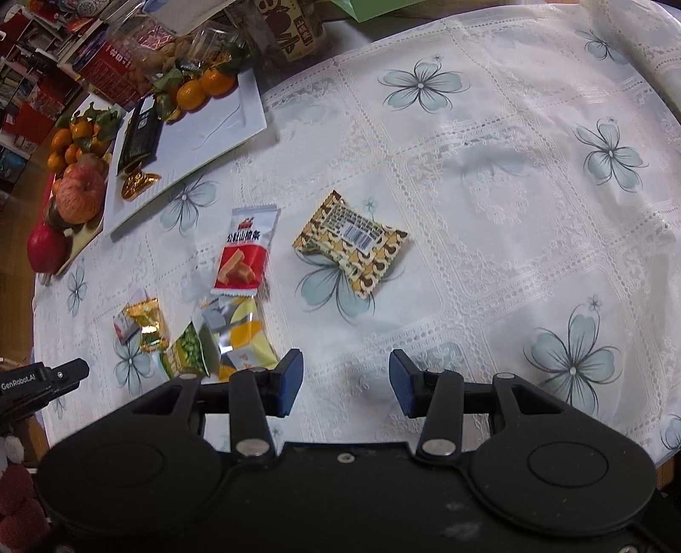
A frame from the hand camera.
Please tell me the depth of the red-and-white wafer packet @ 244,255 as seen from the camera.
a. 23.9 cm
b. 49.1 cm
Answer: a
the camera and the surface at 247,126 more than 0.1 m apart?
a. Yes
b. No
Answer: a
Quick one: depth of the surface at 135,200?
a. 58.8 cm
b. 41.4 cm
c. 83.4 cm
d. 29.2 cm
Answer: d
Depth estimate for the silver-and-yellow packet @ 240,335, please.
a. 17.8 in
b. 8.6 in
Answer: b
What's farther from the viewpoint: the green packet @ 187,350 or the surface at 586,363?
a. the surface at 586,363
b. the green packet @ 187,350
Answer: b
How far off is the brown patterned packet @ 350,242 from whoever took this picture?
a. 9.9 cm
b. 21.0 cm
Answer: b
